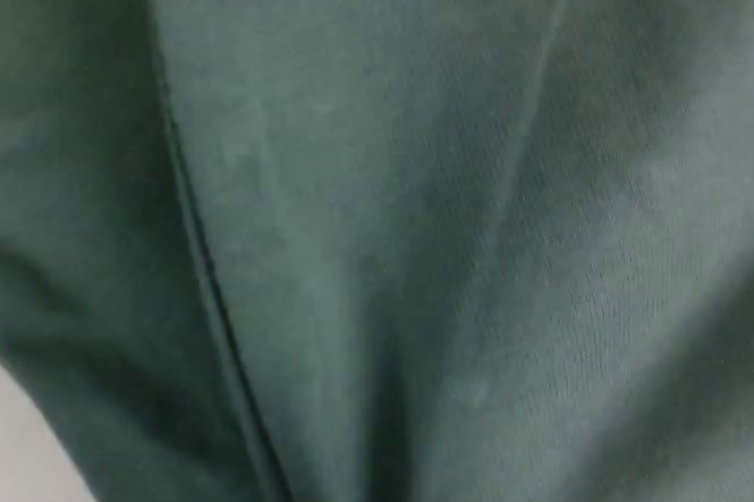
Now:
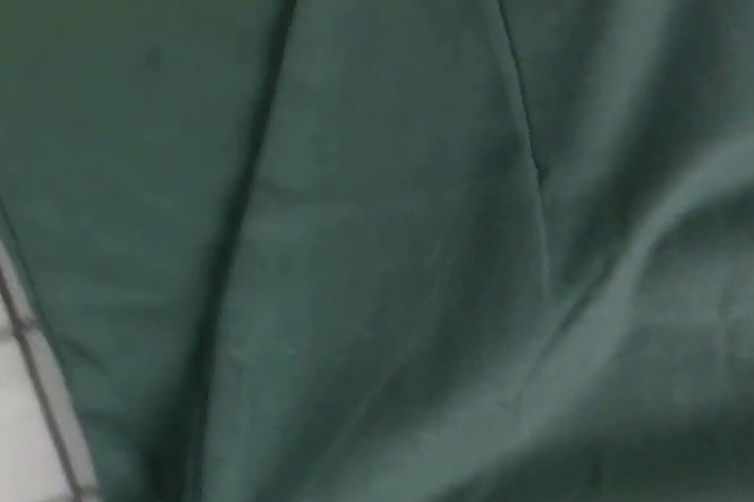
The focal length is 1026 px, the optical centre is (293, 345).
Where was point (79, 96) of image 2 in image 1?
out of view
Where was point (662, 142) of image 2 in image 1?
out of view
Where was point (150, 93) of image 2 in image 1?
out of view
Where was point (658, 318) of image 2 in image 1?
out of view
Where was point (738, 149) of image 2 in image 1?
out of view
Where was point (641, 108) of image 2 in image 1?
out of view
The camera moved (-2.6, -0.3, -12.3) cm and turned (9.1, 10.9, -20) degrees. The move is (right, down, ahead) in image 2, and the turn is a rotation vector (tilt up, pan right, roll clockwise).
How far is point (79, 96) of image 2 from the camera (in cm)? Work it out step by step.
In image 1: out of view, so can't triangulate
Estimated depth ≈ 27.1 cm
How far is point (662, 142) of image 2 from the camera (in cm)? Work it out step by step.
In image 1: out of view, so can't triangulate
Estimated depth ≈ 28.2 cm
